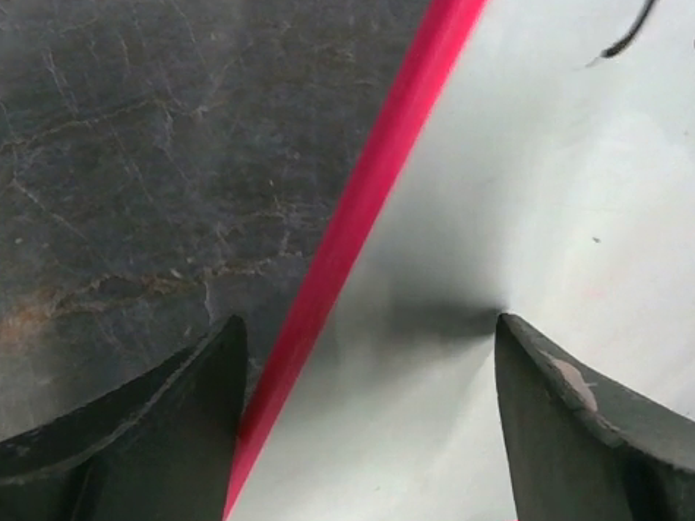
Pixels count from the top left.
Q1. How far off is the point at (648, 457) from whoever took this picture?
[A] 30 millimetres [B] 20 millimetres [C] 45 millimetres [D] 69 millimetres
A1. D

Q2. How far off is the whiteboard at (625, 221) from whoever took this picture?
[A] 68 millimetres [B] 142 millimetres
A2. B

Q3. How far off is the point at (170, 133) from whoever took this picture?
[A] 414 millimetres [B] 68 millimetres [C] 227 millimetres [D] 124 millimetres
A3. C

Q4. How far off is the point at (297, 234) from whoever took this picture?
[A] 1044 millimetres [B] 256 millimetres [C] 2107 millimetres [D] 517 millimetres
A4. B

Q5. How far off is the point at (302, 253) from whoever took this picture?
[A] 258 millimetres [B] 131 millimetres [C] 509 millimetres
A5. A

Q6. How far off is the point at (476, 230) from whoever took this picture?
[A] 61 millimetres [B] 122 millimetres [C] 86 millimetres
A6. B

